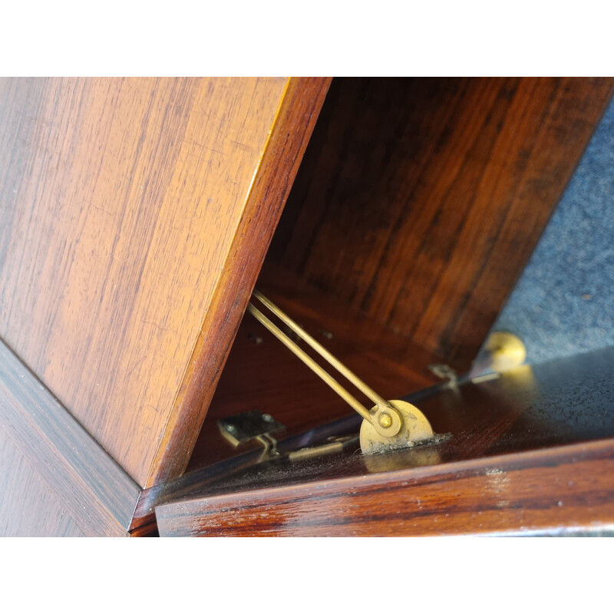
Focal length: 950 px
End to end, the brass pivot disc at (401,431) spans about 3.0 cm.
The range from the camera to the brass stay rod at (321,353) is 43.5 cm.
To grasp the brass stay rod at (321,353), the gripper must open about 1.2 cm.
